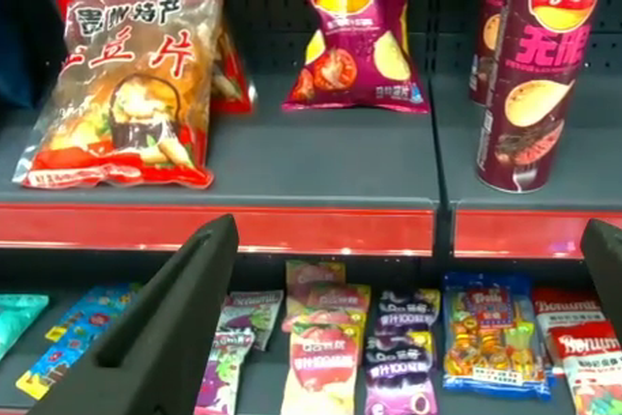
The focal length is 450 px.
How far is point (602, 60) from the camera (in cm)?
58.1
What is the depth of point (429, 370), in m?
0.703
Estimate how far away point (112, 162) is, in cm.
40.1
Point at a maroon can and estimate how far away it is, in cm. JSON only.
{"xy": [545, 25], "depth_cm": 30.6}
